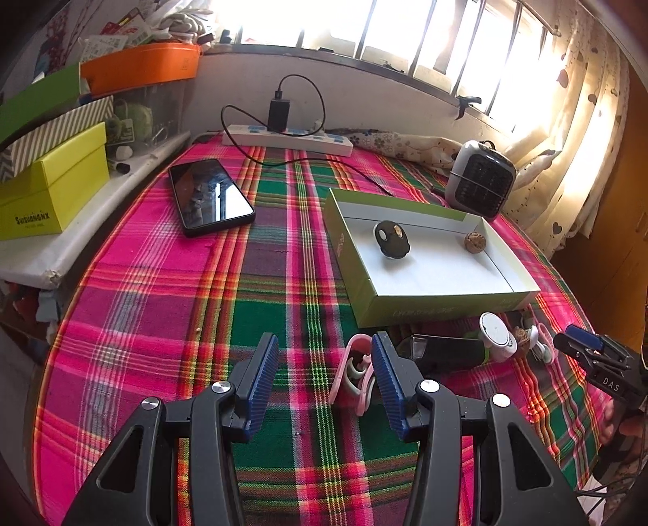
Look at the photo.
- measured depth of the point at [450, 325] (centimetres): 19.6
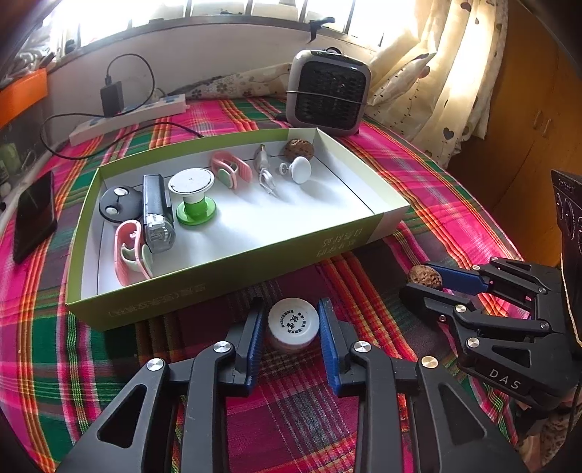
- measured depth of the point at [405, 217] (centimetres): 21.0
